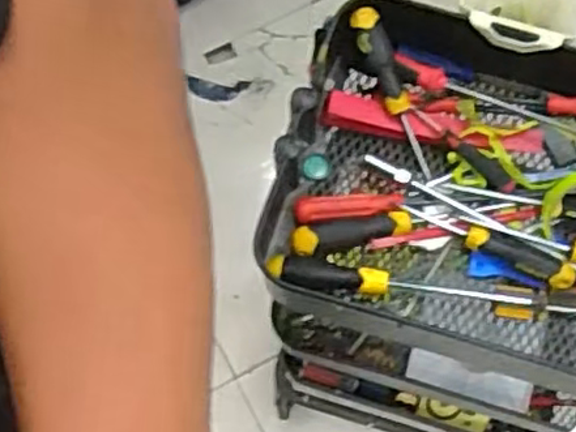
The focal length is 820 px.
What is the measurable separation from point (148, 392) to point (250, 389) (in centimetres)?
122.7

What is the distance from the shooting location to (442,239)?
0.772 m

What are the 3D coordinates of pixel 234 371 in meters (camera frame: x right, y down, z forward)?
(-0.094, 0.274, 1.445)

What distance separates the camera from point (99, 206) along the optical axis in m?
0.247

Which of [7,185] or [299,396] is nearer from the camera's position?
[7,185]

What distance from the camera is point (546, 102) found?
800 mm

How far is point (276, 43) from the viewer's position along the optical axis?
5.524 ft

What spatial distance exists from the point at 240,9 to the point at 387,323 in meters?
1.124

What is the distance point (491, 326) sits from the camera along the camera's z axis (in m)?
0.760

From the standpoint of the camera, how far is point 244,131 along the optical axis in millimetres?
1628

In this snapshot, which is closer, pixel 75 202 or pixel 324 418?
pixel 75 202

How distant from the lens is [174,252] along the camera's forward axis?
10.03 inches

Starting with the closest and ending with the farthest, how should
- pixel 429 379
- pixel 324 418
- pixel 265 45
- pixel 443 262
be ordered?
1. pixel 443 262
2. pixel 429 379
3. pixel 324 418
4. pixel 265 45

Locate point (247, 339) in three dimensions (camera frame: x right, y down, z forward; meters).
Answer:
(-0.072, 0.221, 1.457)

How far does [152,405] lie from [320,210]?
21.70 inches

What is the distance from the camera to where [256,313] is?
1.470 meters

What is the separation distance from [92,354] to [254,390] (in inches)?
48.37

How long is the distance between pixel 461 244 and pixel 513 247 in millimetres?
49

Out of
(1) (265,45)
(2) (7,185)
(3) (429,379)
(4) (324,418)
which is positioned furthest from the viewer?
(1) (265,45)

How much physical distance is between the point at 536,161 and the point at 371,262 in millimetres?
199

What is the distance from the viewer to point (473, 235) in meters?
0.761

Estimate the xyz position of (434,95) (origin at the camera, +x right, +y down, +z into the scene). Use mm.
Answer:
(145, -119, 809)

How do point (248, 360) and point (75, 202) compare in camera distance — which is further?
point (248, 360)
